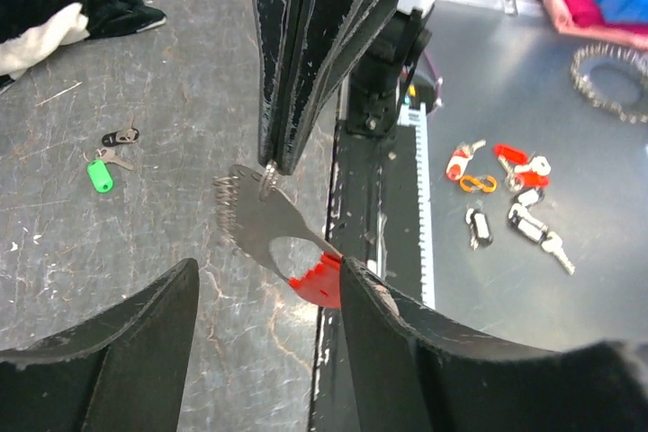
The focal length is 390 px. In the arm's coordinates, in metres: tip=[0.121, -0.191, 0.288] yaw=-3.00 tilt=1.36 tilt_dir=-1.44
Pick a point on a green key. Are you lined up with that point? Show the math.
Green key: pixel (98, 171)
Spot straight below the gripper: (259, 361)
Gap right in the image: about -0.202 m
Gap up in the image: about 0.221 m
Image right, in the arm's axes = (cos(yaw), sin(yaw)) = (cos(-3.00), sin(-3.00)) = (-0.990, -0.141)
Image up, in the arm's axes = (-sin(yaw), cos(yaw)) = (0.141, -0.990)
Move = gap right * image right + gap up * image up = -0.202 * (-0.990, -0.141) + 0.221 * (0.141, -0.990) = (0.231, -0.190) m
Target = tip + move = (0.121, -0.191) + (0.231, -0.190) = (0.352, -0.381) m
Distance to move = sqrt(0.231^2 + (-0.190)^2) = 0.299 m
Lined up (within 0.02 m)? 0.299 >= 0.02, so no
